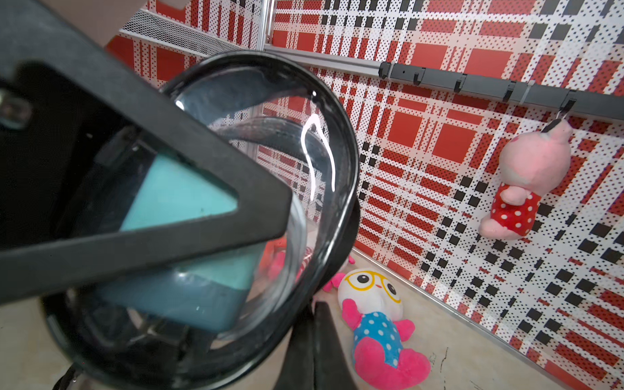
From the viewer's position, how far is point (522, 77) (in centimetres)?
42.7

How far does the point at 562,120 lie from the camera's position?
13.52 inches

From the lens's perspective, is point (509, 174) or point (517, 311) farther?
point (517, 311)

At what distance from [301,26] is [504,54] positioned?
529mm

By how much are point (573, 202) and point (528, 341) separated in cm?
29.8

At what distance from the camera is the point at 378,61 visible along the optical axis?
54.7 centimetres

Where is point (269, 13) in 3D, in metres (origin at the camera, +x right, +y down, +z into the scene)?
(-0.139, -0.548, 0.732)

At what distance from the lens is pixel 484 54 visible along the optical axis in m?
0.45

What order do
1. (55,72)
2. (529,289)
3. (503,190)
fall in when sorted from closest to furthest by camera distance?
1. (55,72)
2. (503,190)
3. (529,289)

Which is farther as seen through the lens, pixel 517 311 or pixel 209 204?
pixel 517 311

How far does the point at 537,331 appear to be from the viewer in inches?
19.30

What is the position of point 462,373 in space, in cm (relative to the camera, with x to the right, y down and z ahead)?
(26.4, 29.4, 40.2)

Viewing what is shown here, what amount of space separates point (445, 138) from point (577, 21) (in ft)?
0.82

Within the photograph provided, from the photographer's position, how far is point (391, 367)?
1.070 ft

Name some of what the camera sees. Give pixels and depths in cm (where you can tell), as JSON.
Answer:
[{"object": "case", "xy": [311, 142]}, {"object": "teal plug adapter", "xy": [181, 198], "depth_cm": 5.9}]

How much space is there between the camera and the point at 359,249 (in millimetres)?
721

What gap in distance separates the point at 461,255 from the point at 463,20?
0.48 meters

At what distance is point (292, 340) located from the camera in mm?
77
